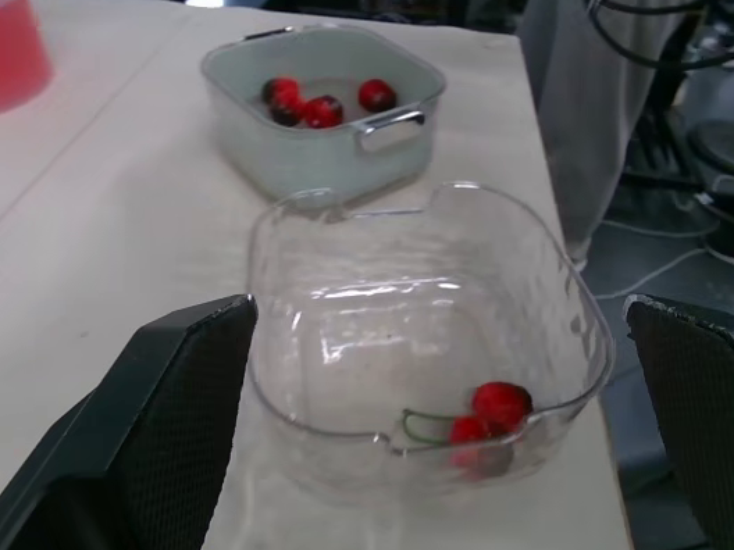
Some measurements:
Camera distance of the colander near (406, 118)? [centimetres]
38.8cm
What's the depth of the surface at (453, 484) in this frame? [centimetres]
25.3cm
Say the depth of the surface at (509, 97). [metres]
0.544m
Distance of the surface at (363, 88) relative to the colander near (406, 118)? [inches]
3.5in
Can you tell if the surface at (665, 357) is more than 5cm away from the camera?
Yes
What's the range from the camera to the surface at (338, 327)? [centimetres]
32.2cm
